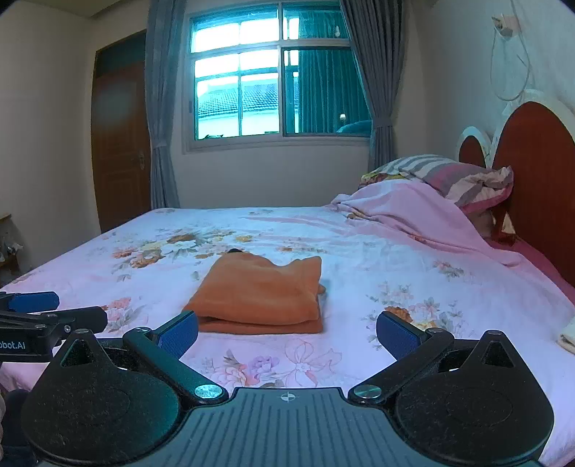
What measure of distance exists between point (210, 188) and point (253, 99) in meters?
0.859

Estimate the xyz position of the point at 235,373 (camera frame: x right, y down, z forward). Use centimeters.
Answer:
(-7.8, 20.7, 35.6)

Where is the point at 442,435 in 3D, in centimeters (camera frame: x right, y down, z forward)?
(3.1, 4.0, 3.6)

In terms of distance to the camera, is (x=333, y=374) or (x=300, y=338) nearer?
(x=333, y=374)

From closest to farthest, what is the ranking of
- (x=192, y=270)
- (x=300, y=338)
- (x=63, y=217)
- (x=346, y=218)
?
(x=300, y=338) < (x=192, y=270) < (x=346, y=218) < (x=63, y=217)

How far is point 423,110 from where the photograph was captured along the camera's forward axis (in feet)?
6.196

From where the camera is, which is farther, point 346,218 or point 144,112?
point 144,112

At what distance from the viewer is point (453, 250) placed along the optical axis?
2.571 ft

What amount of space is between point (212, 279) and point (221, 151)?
72.12 inches

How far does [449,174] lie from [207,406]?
110.6 centimetres

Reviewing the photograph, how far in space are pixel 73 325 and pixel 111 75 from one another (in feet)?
9.942

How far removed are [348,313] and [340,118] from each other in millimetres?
1993

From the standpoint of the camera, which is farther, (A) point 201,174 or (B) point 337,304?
(A) point 201,174

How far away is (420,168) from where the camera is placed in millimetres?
1040

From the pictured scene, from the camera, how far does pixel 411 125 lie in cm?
194.1

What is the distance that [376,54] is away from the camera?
68.61 inches

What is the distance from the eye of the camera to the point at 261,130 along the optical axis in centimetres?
218.6

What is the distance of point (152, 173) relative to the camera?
2.091 meters

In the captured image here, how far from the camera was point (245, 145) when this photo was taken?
6.981 feet

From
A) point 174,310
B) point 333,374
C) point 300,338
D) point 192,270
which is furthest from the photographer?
point 192,270

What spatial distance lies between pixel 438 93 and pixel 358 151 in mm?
824

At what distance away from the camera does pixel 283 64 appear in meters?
2.005

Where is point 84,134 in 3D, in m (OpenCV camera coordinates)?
(-2.131, -1.077, 2.112)
